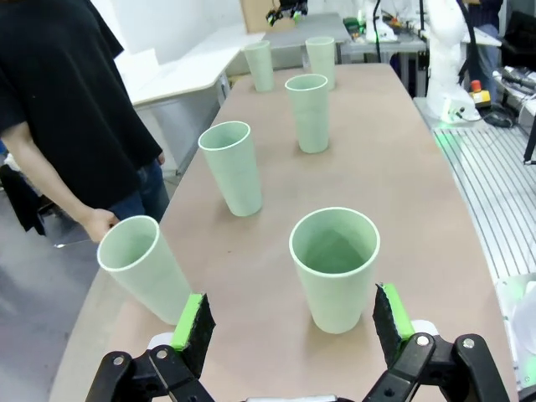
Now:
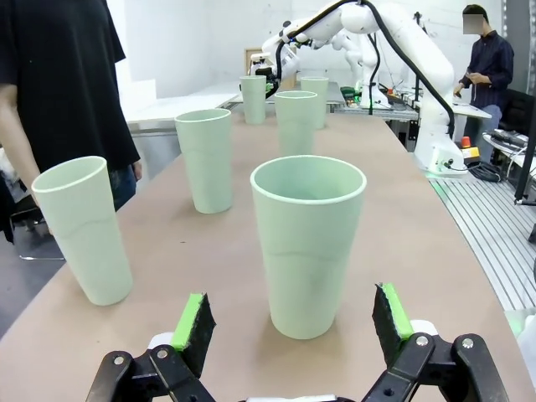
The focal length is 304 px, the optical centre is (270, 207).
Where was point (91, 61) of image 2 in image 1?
[93, 74]
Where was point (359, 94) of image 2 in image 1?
[364, 25]
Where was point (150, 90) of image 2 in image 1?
[151, 61]
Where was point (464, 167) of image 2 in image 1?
[476, 113]
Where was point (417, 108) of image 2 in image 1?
[424, 38]
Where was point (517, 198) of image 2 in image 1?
[526, 159]
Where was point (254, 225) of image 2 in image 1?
[286, 225]
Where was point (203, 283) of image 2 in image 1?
[254, 292]
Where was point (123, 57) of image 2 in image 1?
[121, 49]
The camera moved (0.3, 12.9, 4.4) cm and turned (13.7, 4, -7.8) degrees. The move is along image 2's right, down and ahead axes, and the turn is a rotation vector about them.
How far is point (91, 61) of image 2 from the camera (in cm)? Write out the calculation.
Same point in image 1: (93, 74)
Lens distortion: too large to triangulate
Estimated depth ≈ 62.0 cm
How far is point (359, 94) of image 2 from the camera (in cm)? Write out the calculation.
Same point in image 1: (364, 25)
Lens distortion: too large to triangulate
Estimated depth ≈ 249.6 cm
